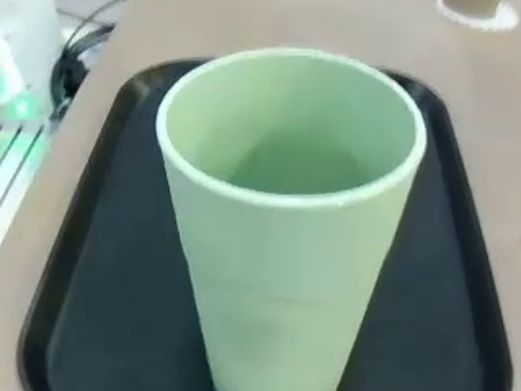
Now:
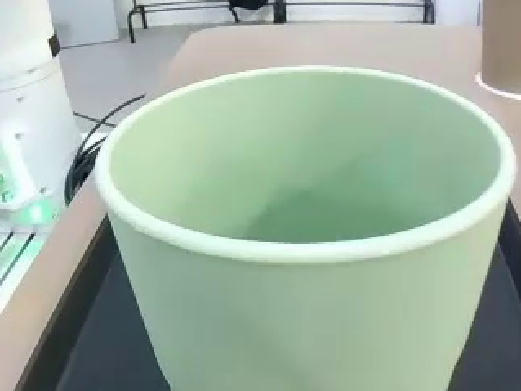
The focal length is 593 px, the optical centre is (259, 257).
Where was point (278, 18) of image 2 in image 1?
out of view
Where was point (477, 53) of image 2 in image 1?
out of view
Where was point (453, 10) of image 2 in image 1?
out of view
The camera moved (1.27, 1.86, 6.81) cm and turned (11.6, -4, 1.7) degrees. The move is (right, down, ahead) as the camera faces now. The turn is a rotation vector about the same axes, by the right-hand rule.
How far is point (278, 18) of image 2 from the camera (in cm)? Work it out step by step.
Match in image 1: out of view, so can't triangulate
Estimated depth ≈ 382.0 cm
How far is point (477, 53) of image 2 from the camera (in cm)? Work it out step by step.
Match in image 1: out of view, so can't triangulate
Estimated depth ≈ 65.0 cm
